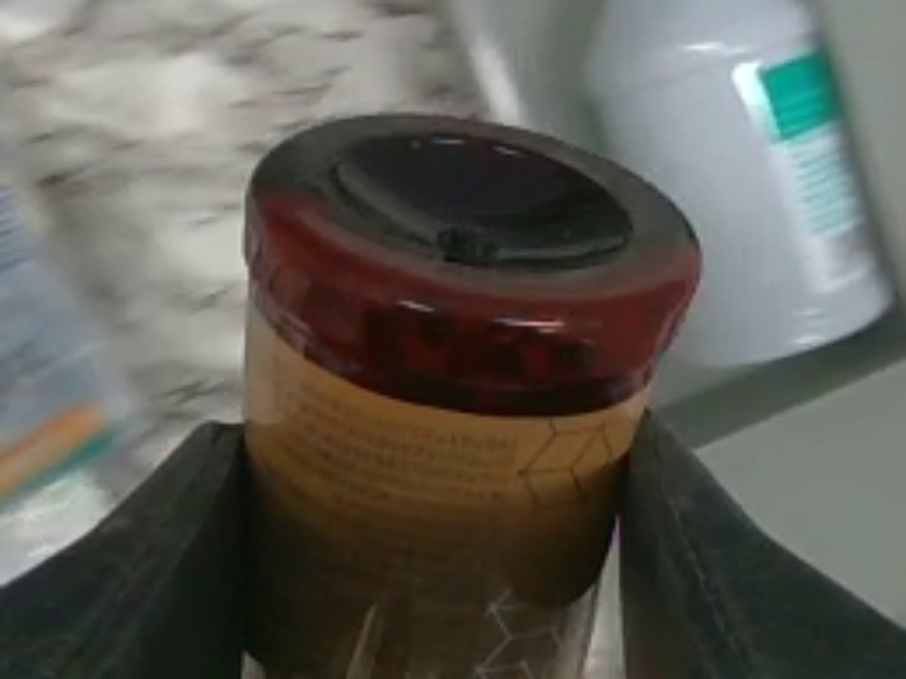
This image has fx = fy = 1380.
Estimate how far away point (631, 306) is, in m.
0.12
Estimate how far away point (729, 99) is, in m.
0.26
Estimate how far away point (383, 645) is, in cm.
13.1
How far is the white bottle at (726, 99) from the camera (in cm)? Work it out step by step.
True size: about 4.5 cm
Edge pixels: (605, 140), (827, 65)
Size in the image = sqrt((827 - 605)^2 + (140 - 65)^2) = 234 px
Depth = focal length * true size / size in the image = 1380 * 4.5 / 234 = 26.5 cm
